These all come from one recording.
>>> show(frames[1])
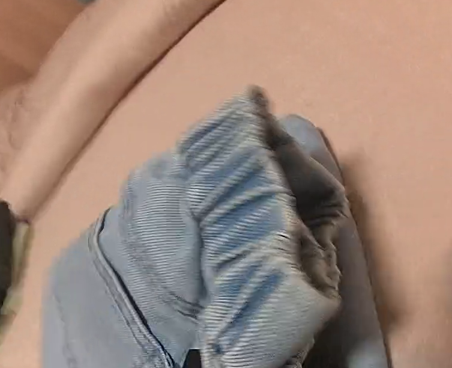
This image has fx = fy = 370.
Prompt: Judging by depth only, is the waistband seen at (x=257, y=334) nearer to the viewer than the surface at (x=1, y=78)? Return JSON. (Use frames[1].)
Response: {"value": true}

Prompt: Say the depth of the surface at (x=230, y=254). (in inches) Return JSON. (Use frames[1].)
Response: {"value_in": 4.3}

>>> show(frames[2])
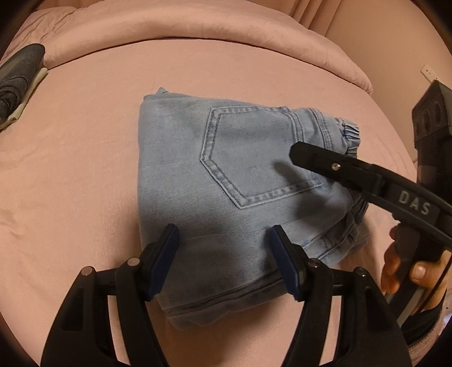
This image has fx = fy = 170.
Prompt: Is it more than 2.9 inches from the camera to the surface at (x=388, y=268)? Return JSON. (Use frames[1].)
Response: {"value": true}

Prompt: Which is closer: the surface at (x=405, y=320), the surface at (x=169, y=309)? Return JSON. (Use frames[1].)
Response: {"value": "surface at (x=405, y=320)"}

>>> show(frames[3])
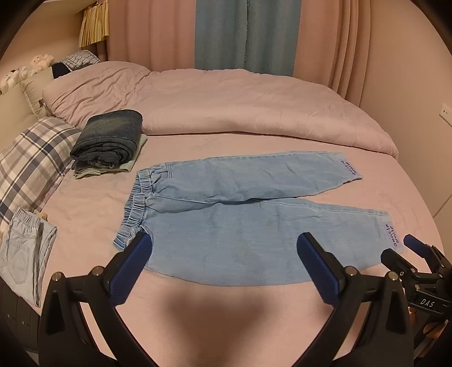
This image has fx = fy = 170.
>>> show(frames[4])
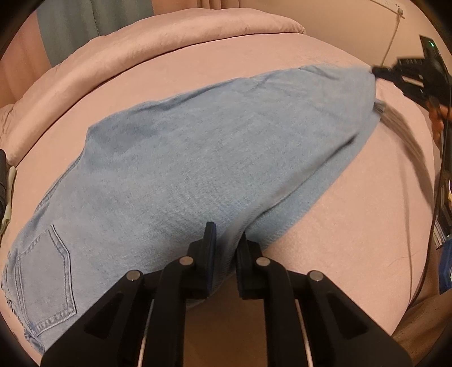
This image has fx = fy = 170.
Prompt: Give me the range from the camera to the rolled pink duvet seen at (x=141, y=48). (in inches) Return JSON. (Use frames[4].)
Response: {"value_in": 10.5}

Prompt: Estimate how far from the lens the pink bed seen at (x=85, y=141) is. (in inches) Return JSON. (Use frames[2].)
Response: {"value_in": 5.6}

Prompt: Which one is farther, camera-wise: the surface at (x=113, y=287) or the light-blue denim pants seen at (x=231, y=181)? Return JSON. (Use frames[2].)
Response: {"value": "light-blue denim pants seen at (x=231, y=181)"}

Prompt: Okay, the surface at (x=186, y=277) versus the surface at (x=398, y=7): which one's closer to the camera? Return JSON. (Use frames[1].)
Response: {"value": "surface at (x=186, y=277)"}

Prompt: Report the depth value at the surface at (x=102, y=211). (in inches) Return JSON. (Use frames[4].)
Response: {"value_in": 4.7}

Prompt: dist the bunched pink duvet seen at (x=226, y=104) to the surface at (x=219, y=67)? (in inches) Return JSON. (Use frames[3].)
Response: {"value_in": 28.2}

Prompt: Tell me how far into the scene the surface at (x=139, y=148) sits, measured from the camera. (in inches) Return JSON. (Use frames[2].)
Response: {"value_in": 5.6}

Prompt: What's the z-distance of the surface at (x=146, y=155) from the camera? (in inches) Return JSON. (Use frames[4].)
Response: {"value_in": 5.9}

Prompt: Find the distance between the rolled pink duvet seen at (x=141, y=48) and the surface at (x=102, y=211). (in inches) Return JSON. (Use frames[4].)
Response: {"value_in": 14.6}

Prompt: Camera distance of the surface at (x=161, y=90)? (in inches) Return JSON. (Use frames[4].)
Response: {"value_in": 8.3}

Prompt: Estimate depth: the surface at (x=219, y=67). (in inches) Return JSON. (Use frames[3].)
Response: {"value_in": 40.8}

